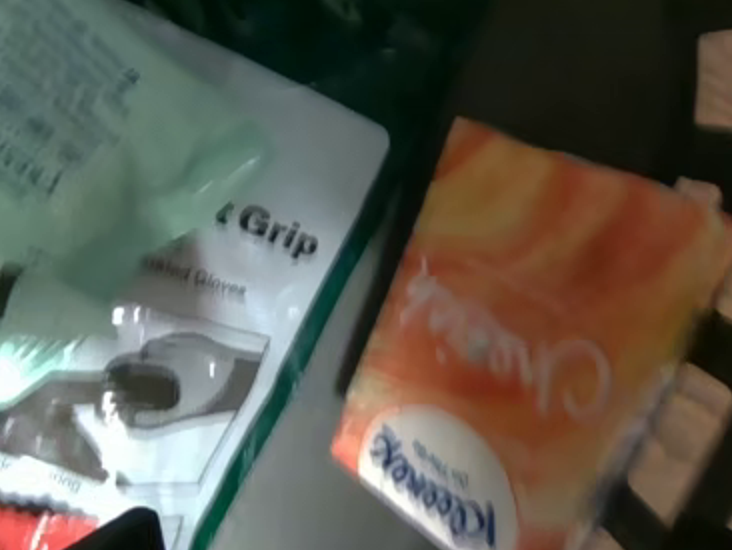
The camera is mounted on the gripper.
Which direction, left or right, must x grow across the image so that the orange pack at pixel (567, 263) gets a larger x than the white-green pouch at pixel (1, 137)?
right
From the viewpoint of someone looking out from the camera, is the orange pack at pixel (567, 263) on their left or right?
right
From the wrist camera's view, on which side of the gripper, left or right, could another object sit without sharing the white-green pouch at pixel (1, 137)'s side?
right
Ranked by vertical place in the image, with rank 1 nearest the top edge, which of the orange pack at pixel (567, 263) or the white-green pouch at pixel (1, 137) has the higher-numbered rank?
the orange pack
